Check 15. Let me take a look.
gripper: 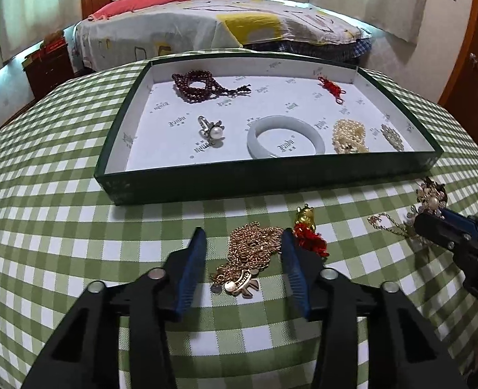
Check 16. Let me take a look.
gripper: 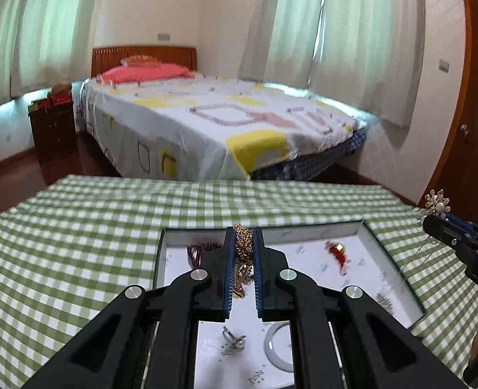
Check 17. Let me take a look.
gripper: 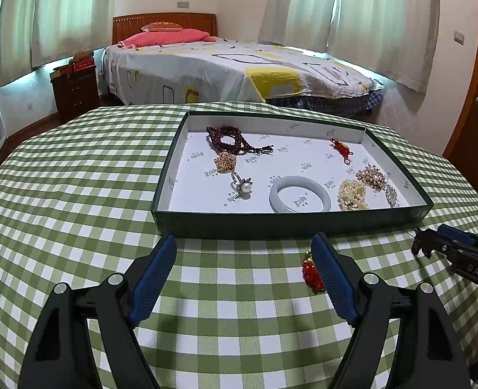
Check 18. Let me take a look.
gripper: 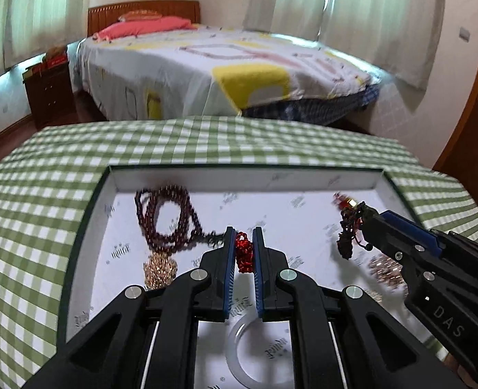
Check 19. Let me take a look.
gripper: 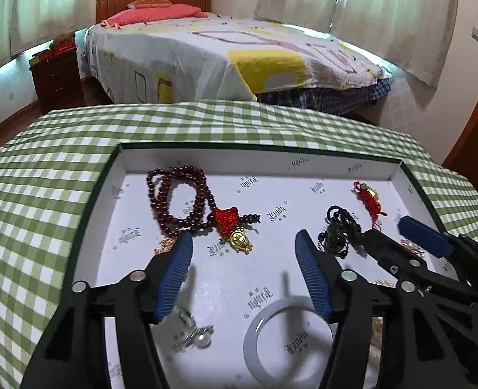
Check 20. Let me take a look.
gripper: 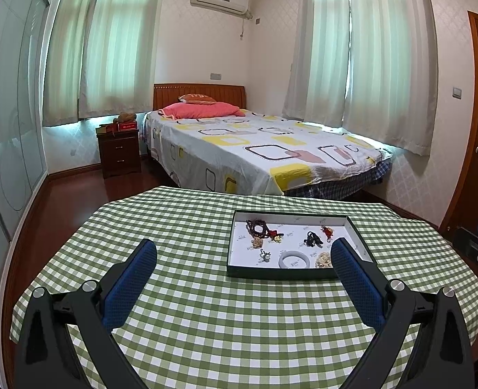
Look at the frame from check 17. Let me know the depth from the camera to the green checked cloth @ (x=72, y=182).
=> Approx. 21.9 centimetres.
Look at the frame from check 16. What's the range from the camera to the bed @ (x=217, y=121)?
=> Approx. 58.2 centimetres.
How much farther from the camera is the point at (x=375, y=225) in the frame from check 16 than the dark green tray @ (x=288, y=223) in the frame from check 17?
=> 19.2 centimetres.
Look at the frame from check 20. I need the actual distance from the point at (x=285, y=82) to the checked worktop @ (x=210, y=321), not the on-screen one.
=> Approx. 262.8 centimetres.
